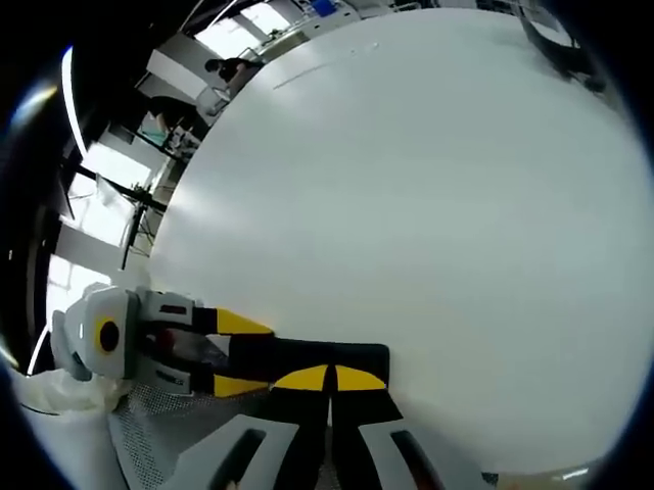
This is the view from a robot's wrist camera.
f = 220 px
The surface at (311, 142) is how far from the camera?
Around 23.4cm
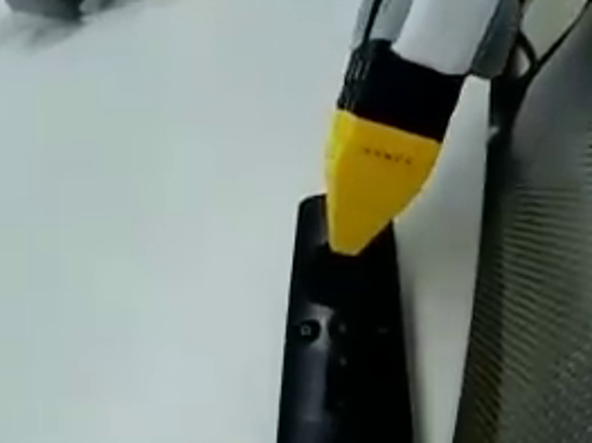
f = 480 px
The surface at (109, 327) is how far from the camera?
Around 16.9cm
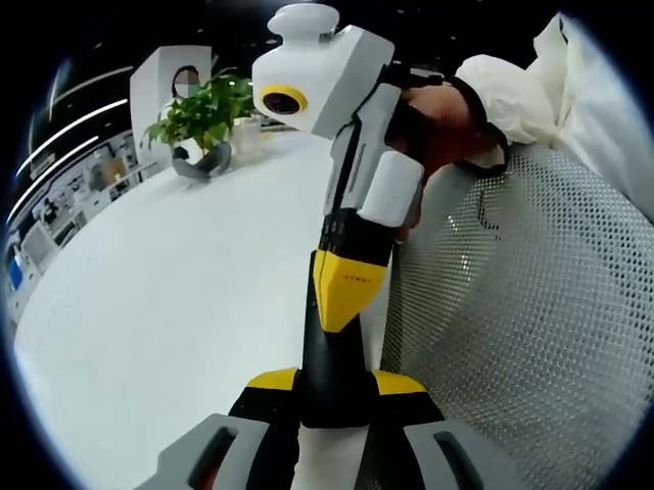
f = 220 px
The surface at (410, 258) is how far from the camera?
Around 19.6cm
